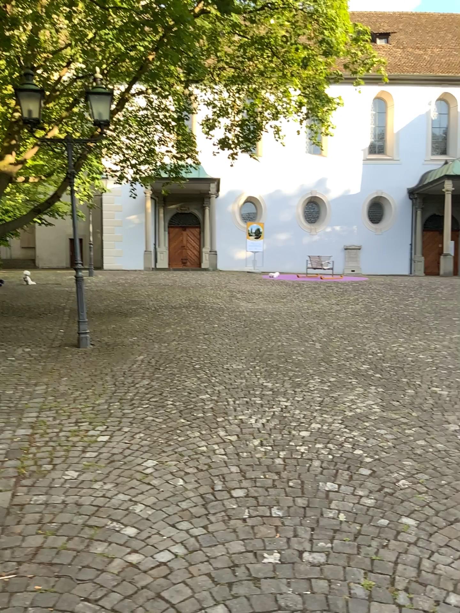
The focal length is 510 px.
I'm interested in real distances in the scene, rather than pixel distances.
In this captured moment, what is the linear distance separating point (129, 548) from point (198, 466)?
0.88 meters

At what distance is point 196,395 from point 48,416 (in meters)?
1.28

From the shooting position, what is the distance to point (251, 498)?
8.95 ft

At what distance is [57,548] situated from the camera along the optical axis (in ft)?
7.54

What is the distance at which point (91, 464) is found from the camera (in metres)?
3.18

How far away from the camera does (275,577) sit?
2086 mm

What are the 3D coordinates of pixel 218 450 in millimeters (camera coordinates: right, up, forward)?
(-73, -992, 3373)

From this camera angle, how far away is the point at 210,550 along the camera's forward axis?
227 cm

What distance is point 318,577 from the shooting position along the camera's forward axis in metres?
2.08

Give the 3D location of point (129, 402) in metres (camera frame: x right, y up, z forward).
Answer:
(-0.87, -0.90, 4.47)

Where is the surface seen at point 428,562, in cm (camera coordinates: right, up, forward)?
(85, -111, 216)

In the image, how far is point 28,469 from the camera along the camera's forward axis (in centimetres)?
314

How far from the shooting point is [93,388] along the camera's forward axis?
16.1 feet

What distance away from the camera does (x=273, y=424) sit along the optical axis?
3869 millimetres
